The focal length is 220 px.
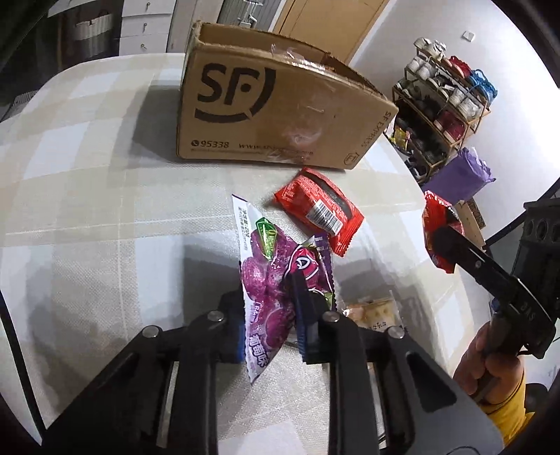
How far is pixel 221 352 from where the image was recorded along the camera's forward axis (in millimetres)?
63

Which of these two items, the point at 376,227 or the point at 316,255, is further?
the point at 376,227

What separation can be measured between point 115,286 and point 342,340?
7.22 inches

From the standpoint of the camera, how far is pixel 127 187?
187mm

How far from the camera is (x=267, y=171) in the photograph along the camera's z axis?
264 millimetres

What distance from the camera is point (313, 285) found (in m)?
0.121

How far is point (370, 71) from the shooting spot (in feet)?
6.830

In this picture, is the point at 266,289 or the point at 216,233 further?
the point at 216,233

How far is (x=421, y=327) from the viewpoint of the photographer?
0.242 meters

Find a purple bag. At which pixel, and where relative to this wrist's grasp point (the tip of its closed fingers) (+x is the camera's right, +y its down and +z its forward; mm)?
(462, 175), offset (1403, -398, 1064)

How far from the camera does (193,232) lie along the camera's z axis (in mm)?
195

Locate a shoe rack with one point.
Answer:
[445,98]

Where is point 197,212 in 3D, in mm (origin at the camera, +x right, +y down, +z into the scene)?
(-84, -10, 206)

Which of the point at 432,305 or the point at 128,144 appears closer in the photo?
the point at 128,144

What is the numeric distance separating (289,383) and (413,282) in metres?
0.238

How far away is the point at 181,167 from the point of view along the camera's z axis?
22.1 cm

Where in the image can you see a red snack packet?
(319, 210)

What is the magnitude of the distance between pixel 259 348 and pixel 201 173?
0.643ft

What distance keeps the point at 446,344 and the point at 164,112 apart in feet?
1.950

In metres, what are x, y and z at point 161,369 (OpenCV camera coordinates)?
(-0.040, 0.049, 0.052)

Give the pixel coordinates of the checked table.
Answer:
(88, 210)

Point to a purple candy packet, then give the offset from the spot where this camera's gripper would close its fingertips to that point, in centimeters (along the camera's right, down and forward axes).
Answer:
[259, 259], offset (-1.1, -1.5, -1.9)

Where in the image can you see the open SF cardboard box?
(273, 105)
